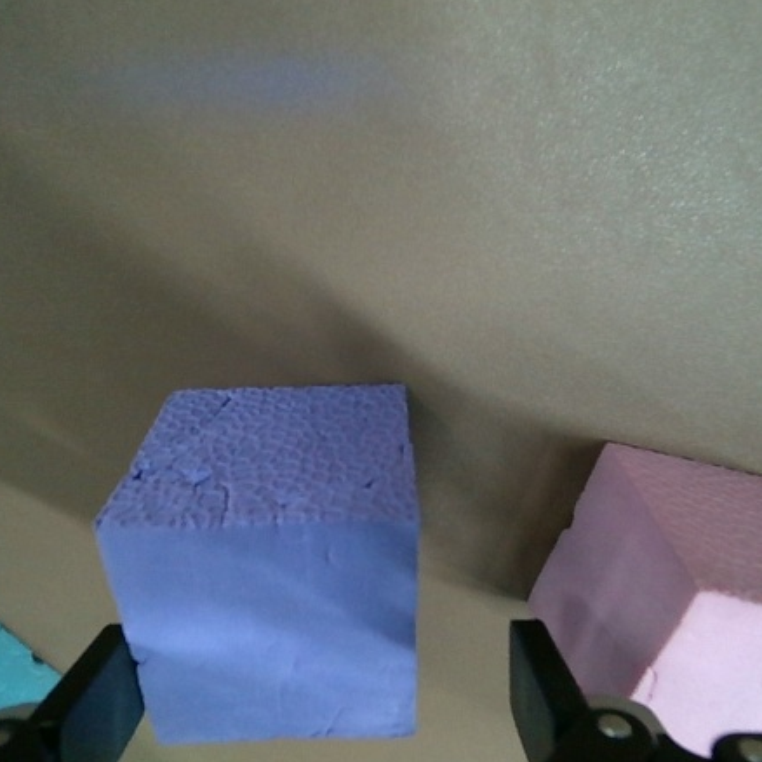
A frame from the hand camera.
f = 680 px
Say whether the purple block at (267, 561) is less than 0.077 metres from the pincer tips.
yep
